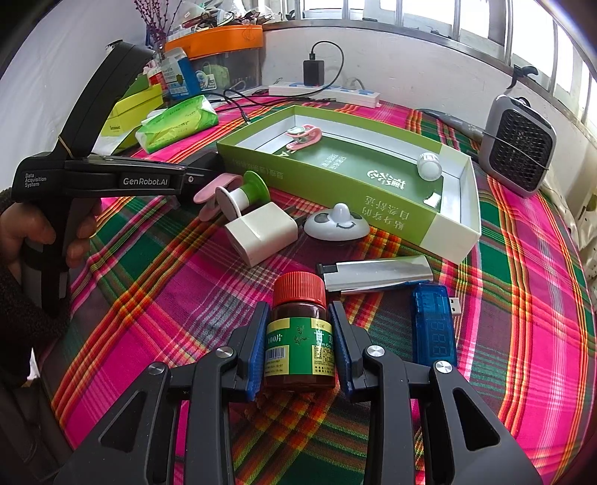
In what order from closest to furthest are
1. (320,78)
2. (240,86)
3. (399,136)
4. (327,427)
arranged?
(327,427)
(399,136)
(320,78)
(240,86)

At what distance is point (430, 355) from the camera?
3.76 inches

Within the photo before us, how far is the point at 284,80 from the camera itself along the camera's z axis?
55.2 centimetres

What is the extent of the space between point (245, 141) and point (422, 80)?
47.6 centimetres

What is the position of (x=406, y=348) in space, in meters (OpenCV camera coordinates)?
(0.062, 0.056, 0.112)

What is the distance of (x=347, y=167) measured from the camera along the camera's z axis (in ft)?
0.73

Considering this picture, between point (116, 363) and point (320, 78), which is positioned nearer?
point (116, 363)

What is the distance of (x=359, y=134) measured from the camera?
257mm

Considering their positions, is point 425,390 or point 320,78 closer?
point 425,390

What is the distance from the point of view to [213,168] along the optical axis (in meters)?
0.20

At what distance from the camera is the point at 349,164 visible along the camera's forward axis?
225mm

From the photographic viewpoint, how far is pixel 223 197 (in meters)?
0.16

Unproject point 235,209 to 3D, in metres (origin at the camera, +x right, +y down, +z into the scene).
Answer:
(-0.042, -0.028, 0.153)

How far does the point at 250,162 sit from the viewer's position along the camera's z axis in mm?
192

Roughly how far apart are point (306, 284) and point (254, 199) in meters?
0.09

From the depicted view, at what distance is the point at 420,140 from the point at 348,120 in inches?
3.69

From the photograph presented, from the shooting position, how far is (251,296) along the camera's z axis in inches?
5.37

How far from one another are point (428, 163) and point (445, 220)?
0.10 metres

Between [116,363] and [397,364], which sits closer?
[397,364]

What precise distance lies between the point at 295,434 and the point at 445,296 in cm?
11.3

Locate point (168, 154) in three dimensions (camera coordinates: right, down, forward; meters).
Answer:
(-0.188, -0.140, 0.276)

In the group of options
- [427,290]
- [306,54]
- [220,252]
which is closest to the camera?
[427,290]

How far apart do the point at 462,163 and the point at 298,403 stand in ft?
0.93
